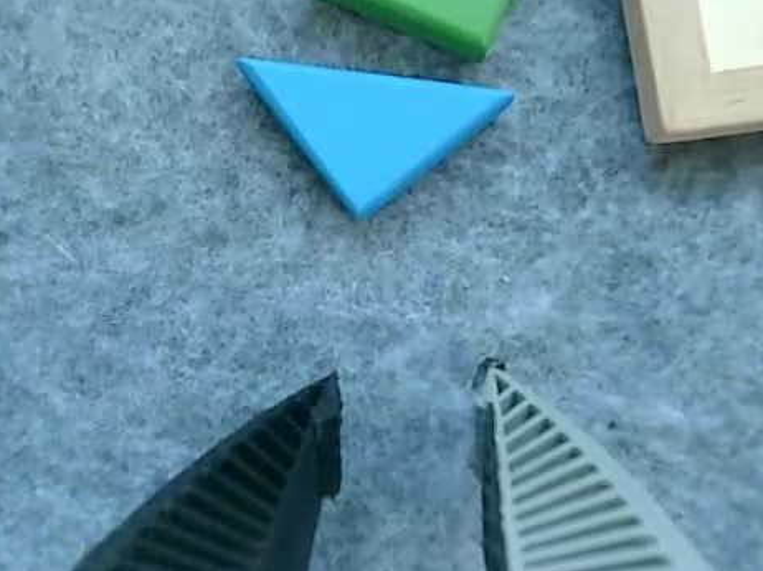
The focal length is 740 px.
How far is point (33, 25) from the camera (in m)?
0.13
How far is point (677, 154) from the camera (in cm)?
12.9
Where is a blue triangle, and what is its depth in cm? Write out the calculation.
Location: (372, 127)
Opposite edges: (358, 217), (376, 73)
Span in the image = √((376 - 358)² + (217 - 73)²) = 145 px
Actual span ≈ 2.4 cm
Distance from the camera = focal length × actual span / span in the image = 740 × 2.4 / 145 = 12.2 cm
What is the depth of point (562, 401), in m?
0.13
